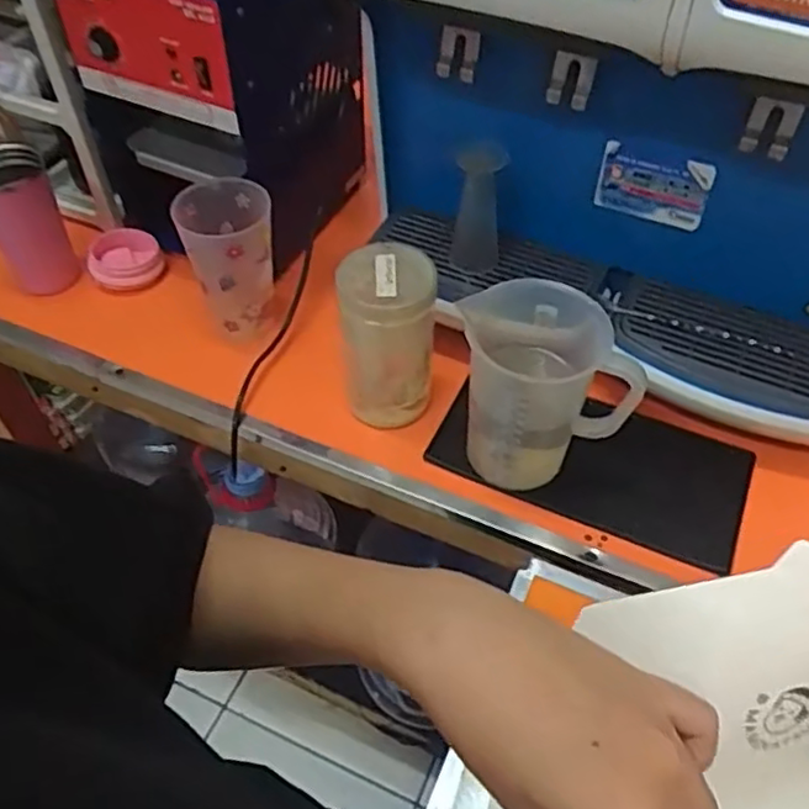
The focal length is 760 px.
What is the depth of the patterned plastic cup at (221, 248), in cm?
79.8
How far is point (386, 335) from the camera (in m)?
0.68
